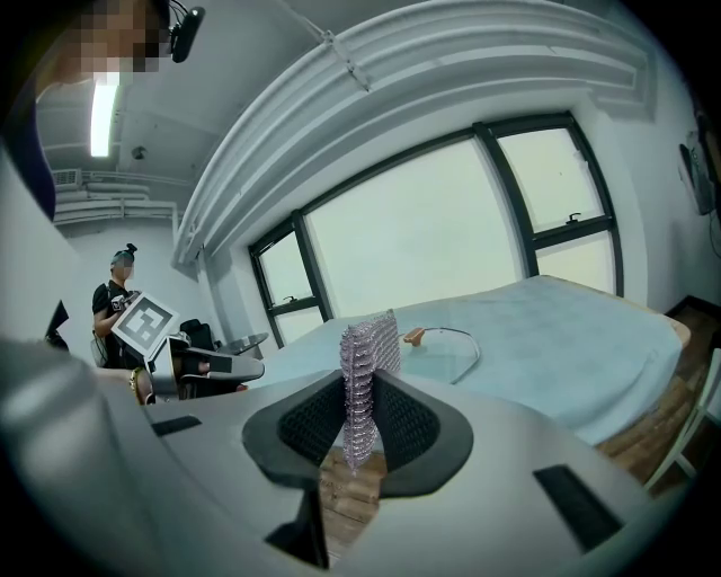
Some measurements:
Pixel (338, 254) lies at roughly 155.2 cm from the camera.
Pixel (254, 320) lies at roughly 189.8 cm from the camera.
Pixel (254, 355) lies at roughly 187.9 cm from the camera.
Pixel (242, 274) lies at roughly 191.0 cm from the camera.
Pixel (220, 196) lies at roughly 116.5 cm from the camera.
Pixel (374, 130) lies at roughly 85.9 cm from the camera.
